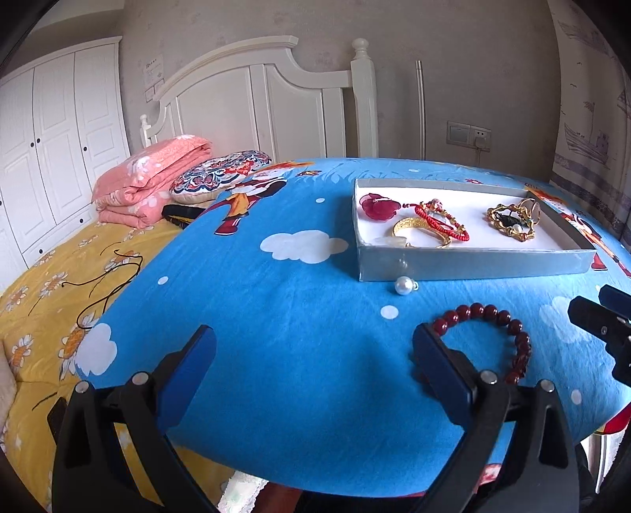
Looking at this photo, what's the depth of the surface at (x=222, y=244)? I need it in centimeters.
=> The camera is 26.2 cm from the surface at (x=222, y=244).
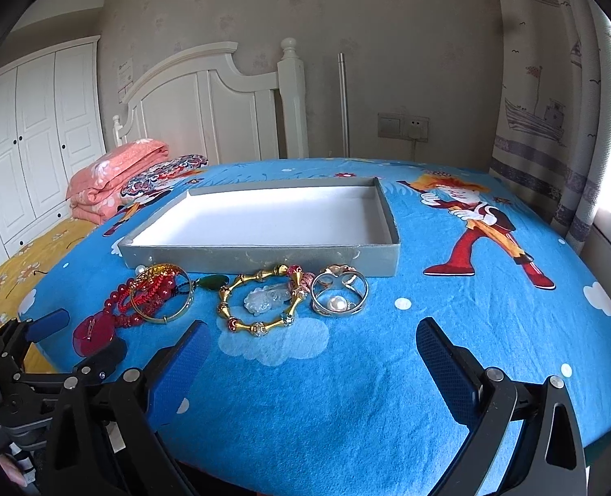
Looking at this photo, what's the depth of the surface at (x=241, y=312)? I need it in centimeters.
=> The camera is 18.0 cm from the surface at (x=241, y=312).
